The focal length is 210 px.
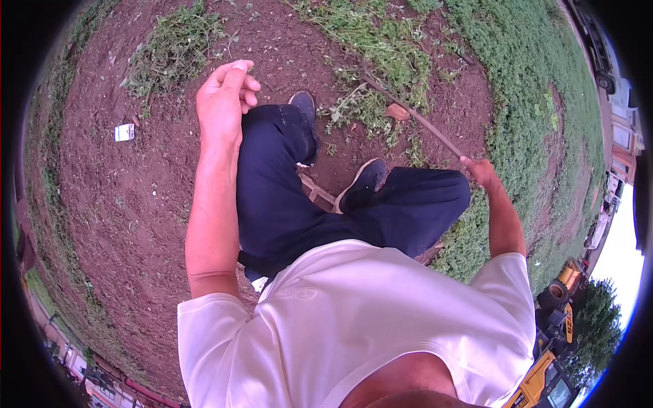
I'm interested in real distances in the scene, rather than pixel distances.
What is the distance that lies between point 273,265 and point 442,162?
2.873 ft

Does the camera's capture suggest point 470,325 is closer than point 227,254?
Yes

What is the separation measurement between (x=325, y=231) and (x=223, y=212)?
0.220 meters

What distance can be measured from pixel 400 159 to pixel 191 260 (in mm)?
819

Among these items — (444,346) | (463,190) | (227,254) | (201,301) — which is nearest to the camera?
(444,346)

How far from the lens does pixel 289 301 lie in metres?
0.220

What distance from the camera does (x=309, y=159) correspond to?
688mm

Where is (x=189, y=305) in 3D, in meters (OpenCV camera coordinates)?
(-0.194, 0.142, 0.210)

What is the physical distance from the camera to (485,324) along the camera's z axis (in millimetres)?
153

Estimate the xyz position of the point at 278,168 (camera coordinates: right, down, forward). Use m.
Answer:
(-0.084, -0.053, 0.319)

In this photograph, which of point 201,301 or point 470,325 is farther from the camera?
point 201,301

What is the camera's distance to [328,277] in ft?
0.928

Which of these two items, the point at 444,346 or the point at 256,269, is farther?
the point at 256,269

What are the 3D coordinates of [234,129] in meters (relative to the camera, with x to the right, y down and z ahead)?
(-0.117, -0.088, 0.222)

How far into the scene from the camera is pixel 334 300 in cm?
22.6

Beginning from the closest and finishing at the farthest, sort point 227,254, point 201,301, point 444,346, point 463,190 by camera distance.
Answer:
point 444,346, point 201,301, point 227,254, point 463,190

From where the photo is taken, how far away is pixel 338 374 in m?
0.136

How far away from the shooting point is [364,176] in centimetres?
76.1

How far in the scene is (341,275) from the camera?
286 millimetres

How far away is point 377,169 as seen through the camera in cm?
77.7

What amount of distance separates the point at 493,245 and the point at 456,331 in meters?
0.305

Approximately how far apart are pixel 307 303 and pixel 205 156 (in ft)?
0.704

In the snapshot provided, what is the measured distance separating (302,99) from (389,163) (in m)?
0.419
